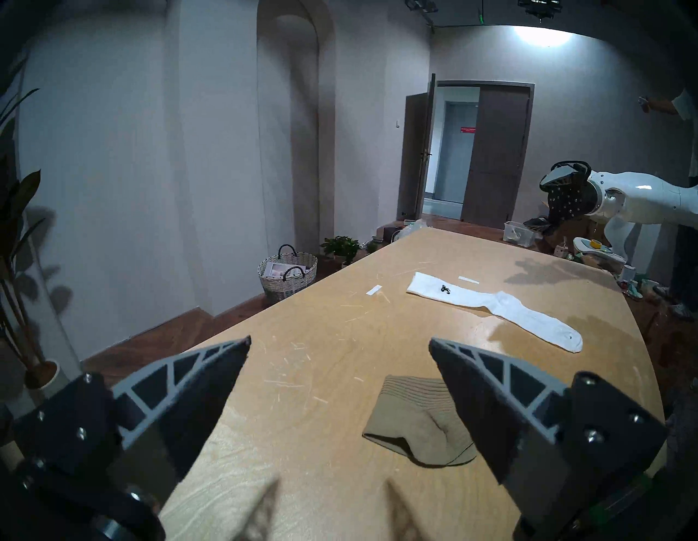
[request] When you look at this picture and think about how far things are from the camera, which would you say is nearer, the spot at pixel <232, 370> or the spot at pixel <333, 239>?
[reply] The spot at pixel <232, 370>.
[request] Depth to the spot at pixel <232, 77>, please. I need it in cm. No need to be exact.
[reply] 135 centimetres.
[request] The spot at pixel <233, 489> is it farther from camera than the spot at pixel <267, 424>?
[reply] No.
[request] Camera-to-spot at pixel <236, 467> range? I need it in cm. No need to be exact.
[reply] 20 centimetres.
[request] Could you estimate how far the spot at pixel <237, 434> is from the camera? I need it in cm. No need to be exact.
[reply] 23 centimetres.
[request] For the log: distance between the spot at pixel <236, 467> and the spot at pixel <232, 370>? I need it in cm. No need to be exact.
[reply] 18 centimetres.
